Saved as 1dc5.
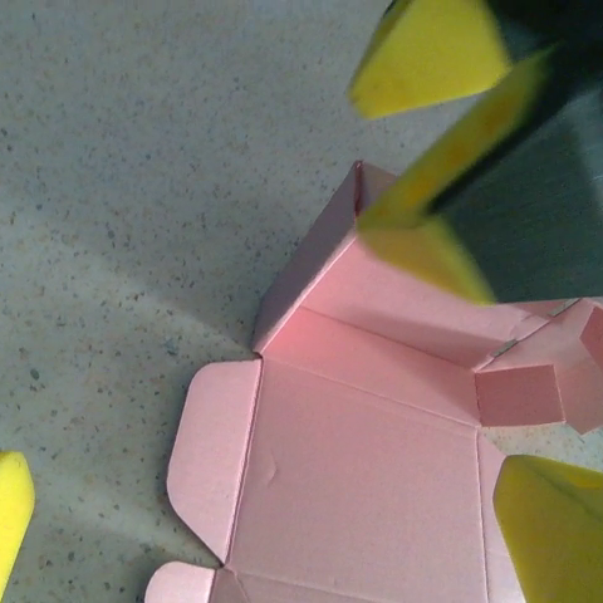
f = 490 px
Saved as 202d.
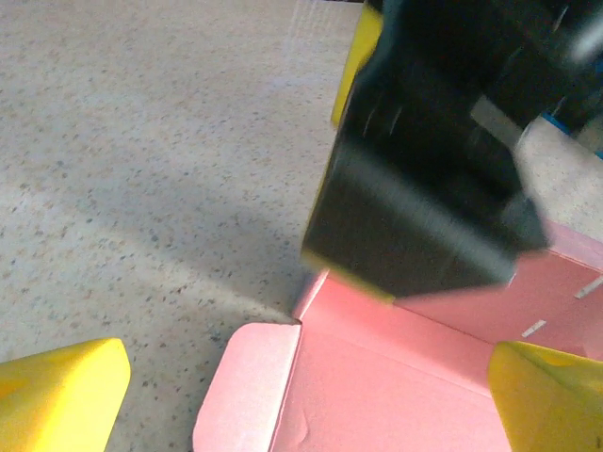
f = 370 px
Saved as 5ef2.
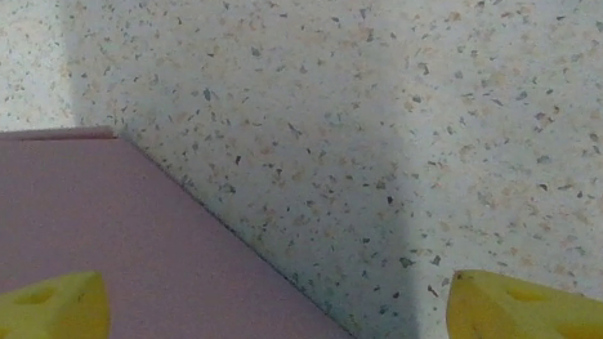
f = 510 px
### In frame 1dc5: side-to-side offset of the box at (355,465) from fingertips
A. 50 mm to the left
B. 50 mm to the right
B.

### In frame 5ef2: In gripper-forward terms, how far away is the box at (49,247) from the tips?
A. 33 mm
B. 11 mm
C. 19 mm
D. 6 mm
A.

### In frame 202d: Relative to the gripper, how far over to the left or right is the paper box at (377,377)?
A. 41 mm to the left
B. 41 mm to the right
B.

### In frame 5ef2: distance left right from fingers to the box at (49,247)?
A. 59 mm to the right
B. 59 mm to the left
B.

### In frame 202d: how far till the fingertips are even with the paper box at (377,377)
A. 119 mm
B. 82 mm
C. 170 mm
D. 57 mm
B.

